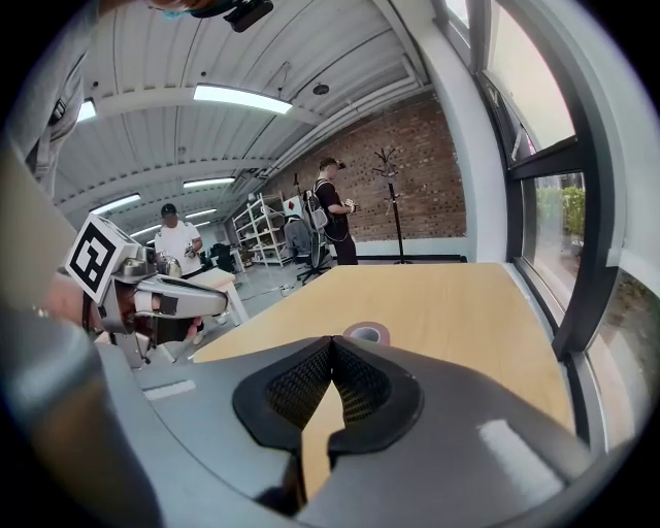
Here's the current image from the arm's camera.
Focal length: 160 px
What depth would a depth sensor at the camera report for point x=236, y=237? In centimeters, please.
about 565 centimeters
Depth to point x=404, y=147, please. In centimeters, please.
about 189 centimeters
Tell me how far it is between point x=299, y=173 and point x=404, y=147. In centimeters, please.
about 238 centimeters
Given point x=366, y=153 and point x=193, y=217, return the one farther from the camera.
point x=193, y=217
